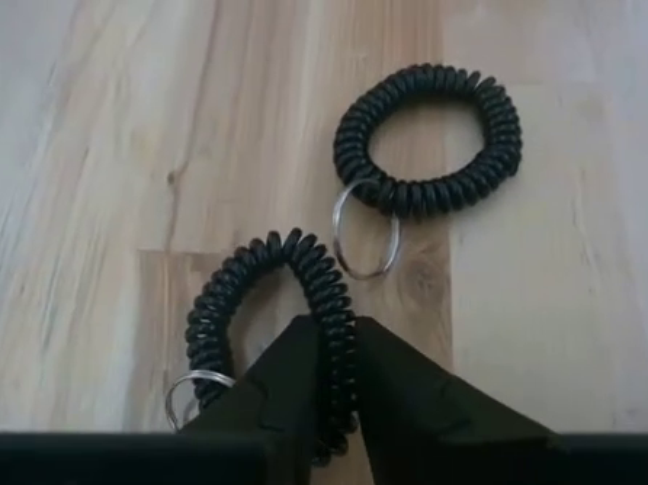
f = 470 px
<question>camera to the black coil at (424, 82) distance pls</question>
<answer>~13.4 centimeters</answer>
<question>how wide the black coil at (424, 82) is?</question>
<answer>~5.1 centimeters</answer>
